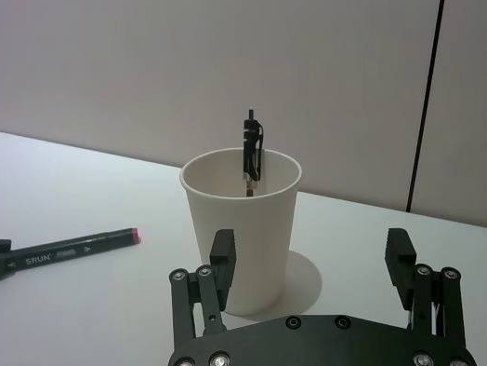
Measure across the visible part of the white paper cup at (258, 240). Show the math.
Actual size ~ 12.7 cm
Edge pixels: (234, 148), (274, 301)
Size in pixels = sqrt((274 - 234)**2 + (301 - 148)**2) = 158 px
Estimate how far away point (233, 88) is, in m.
0.463
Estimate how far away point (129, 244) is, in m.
0.364
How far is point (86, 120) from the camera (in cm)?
58.0
